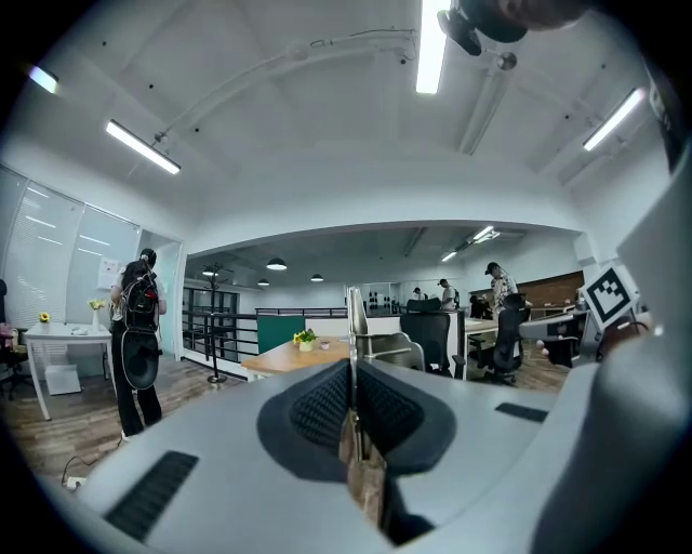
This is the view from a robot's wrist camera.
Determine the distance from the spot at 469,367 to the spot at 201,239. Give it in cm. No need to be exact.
519 centimeters.
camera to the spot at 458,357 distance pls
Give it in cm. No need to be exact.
115 centimeters.
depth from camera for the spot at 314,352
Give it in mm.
1209 millimeters.
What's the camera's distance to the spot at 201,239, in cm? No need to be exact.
258 centimeters.
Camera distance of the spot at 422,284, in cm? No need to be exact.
545 centimeters.
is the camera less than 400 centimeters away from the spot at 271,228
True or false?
True.
